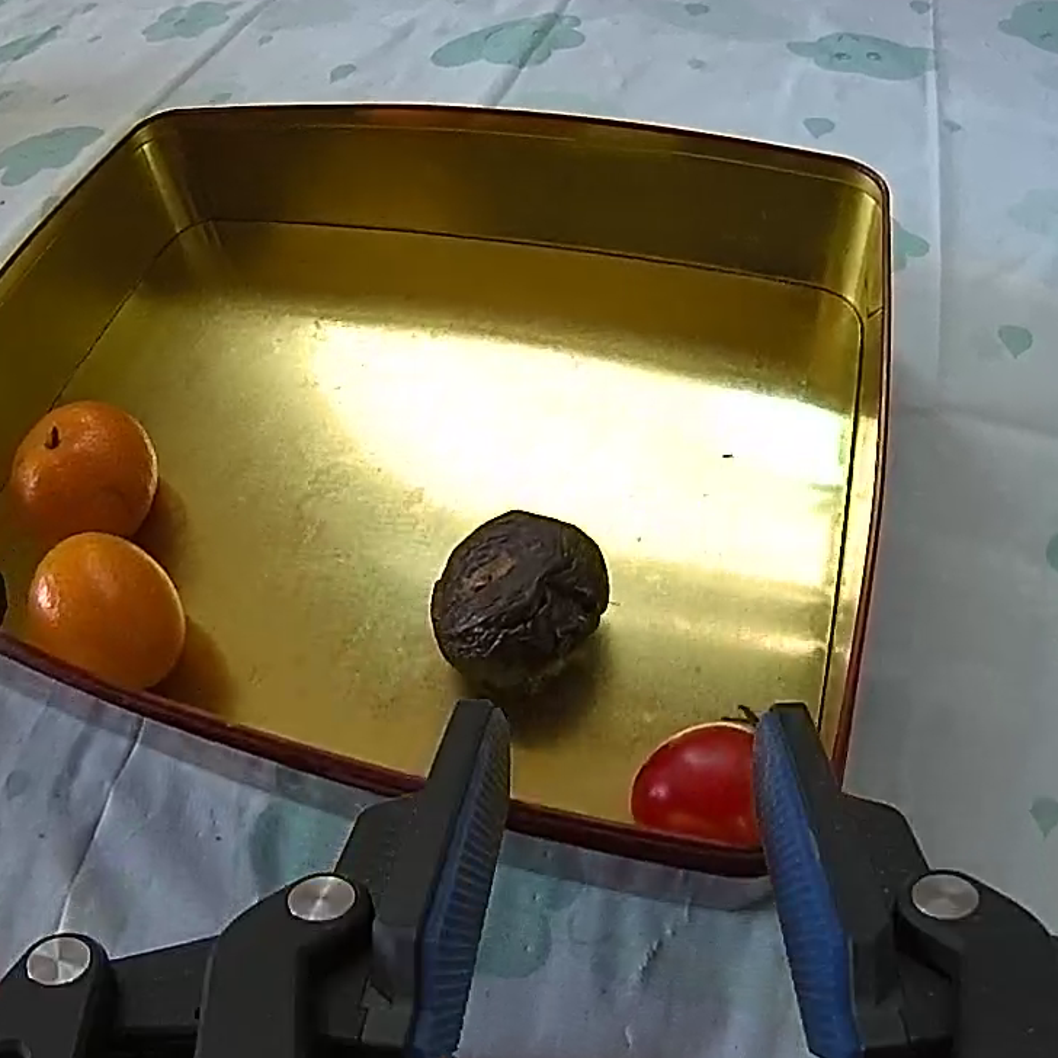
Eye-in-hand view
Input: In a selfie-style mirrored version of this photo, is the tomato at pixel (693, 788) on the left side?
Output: Yes
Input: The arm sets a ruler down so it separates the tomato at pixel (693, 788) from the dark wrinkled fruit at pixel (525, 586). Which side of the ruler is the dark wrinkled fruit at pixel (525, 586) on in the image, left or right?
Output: Left
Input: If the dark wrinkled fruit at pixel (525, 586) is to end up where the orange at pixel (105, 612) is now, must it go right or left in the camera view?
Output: Left
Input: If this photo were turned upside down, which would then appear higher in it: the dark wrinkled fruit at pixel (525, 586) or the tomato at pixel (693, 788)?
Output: The tomato
